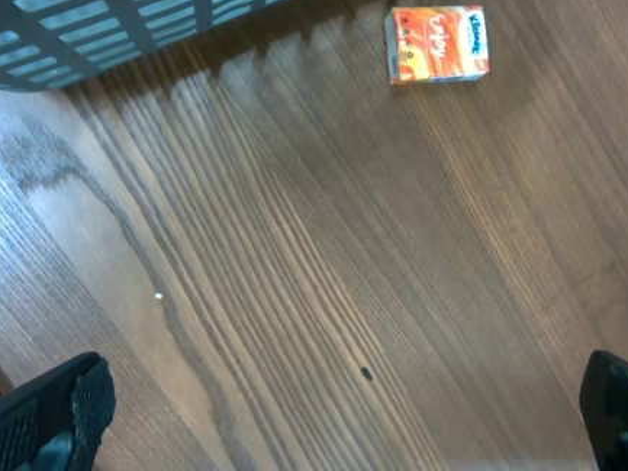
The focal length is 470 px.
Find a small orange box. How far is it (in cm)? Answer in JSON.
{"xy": [435, 35], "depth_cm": 34.5}
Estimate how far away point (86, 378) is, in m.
0.087
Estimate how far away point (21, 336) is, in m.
0.314
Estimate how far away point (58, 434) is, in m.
0.080
